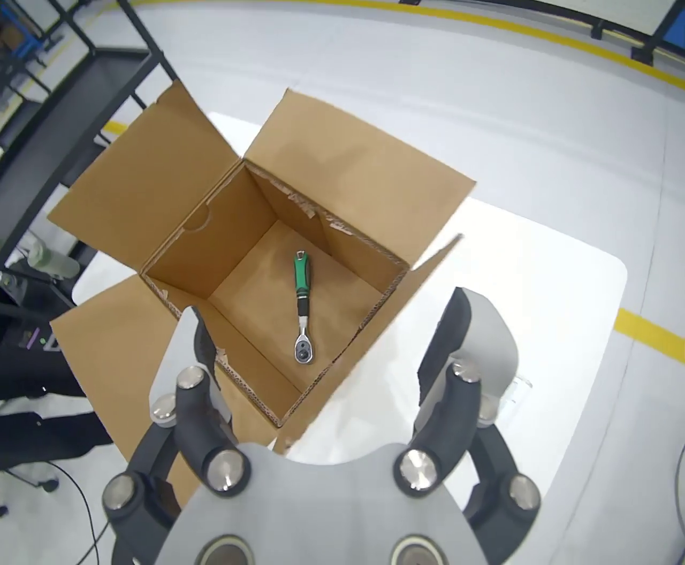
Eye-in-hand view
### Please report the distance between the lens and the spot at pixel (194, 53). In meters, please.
1.937 meters

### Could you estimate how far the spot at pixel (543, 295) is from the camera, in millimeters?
412 millimeters

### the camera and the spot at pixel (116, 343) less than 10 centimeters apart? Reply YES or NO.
NO

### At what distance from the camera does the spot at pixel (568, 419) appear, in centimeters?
35.8 centimeters

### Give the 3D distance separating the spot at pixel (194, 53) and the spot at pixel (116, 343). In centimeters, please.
263.3 centimeters

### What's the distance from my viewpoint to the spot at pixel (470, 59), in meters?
1.472 meters

